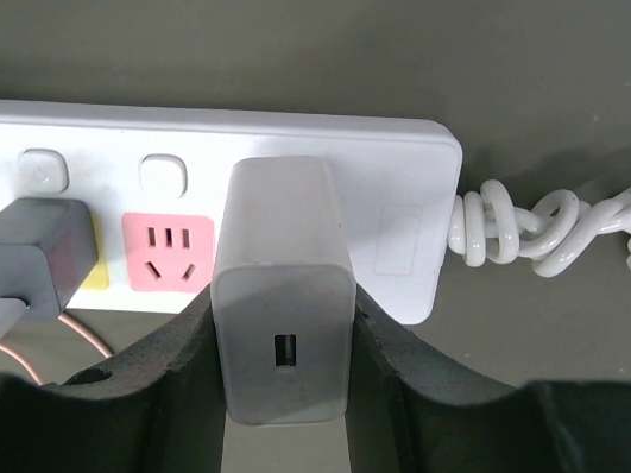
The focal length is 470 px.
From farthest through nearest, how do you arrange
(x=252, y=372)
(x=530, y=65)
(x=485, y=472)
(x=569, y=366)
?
(x=569, y=366), (x=530, y=65), (x=252, y=372), (x=485, y=472)

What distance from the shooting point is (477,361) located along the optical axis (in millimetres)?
239

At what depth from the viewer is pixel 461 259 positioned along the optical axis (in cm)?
21.2

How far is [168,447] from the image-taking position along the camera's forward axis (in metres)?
0.065

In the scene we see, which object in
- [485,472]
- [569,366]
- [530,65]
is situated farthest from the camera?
[569,366]

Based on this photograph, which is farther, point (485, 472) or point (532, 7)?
point (532, 7)

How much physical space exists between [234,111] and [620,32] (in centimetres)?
14.4

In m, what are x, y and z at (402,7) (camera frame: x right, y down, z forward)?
(0.031, -0.081, 0.163)

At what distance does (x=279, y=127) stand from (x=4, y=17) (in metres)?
0.109

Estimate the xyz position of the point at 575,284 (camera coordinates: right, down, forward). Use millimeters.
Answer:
(121, 22, 219)

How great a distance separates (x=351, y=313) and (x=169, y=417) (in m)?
0.049

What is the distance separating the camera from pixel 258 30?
16.5cm

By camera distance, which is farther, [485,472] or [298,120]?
[298,120]

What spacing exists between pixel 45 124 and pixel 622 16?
0.674ft

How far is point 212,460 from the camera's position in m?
0.101

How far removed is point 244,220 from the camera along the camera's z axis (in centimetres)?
11.1

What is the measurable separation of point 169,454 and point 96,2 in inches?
6.22

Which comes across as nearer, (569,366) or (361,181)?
(361,181)

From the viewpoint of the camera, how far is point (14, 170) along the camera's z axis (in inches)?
6.12

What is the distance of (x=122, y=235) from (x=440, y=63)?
0.134 m

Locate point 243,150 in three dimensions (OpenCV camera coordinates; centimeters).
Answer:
(-2.5, -2.9, 15.6)

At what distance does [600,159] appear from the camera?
0.192 m

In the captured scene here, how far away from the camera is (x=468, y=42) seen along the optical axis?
169 millimetres
